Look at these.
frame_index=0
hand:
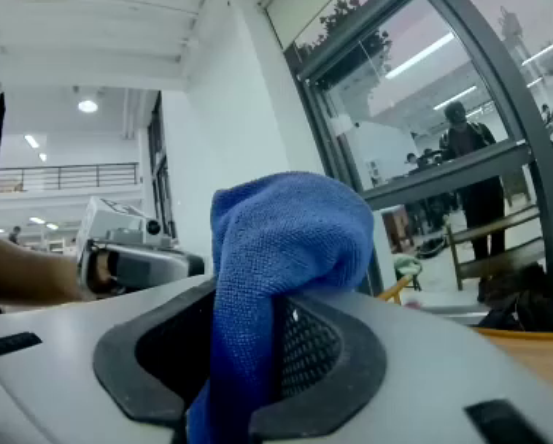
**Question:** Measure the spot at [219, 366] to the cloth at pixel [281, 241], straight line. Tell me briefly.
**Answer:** The distance is about 6.6cm.

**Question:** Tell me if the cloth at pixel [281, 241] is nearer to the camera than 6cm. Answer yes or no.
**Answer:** no

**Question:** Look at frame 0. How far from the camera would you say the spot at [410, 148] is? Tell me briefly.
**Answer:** 89.1cm or so.

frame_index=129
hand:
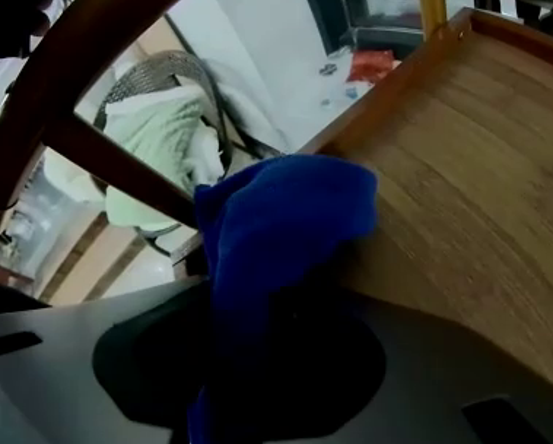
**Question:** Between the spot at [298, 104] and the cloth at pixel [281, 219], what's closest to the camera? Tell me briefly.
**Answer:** The closer one is the cloth at pixel [281, 219].

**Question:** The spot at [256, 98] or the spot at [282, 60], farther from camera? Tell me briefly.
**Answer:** The spot at [256, 98] is more distant.

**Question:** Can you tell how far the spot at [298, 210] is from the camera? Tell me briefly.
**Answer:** Maybe 10.4cm.

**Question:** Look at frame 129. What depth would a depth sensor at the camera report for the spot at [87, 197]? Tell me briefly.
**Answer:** 76.9cm from the camera.

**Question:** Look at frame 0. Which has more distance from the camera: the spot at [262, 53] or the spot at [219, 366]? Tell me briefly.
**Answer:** The spot at [262, 53] is further.

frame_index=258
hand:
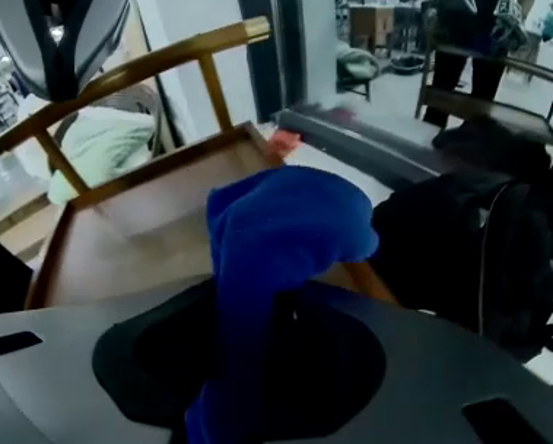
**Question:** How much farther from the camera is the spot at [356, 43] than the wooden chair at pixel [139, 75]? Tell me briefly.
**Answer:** It's 235.0cm deeper.

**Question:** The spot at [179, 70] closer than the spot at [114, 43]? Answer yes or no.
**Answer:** no

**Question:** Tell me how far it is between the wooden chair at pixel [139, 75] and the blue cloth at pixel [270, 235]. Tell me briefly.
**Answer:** Somewhere around 23.3cm.

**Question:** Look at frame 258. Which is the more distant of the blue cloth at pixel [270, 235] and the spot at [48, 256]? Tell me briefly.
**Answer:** That would be the spot at [48, 256].

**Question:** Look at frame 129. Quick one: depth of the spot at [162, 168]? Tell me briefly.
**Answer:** That's 42.7cm.

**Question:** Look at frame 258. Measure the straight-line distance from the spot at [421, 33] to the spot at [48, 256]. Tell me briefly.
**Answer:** About 437.6cm, straight-line.

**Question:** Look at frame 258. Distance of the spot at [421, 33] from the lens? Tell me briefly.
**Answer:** Maybe 235.6cm.

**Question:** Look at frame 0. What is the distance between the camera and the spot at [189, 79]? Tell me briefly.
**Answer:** I'd say 185.7cm.

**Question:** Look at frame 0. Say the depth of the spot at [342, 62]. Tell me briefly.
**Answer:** Estimated at 98.2cm.

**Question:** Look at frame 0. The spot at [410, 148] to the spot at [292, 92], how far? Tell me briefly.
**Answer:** Around 72.3cm.

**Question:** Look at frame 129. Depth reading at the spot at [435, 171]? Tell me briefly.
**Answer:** It's 10.3cm away.

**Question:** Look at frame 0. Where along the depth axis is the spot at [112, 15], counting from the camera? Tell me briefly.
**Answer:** 97.2cm.

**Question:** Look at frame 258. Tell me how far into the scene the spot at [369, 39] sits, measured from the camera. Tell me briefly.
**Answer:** Roughly 235.8cm.

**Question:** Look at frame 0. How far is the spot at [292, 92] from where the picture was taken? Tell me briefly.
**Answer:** Around 115.8cm.

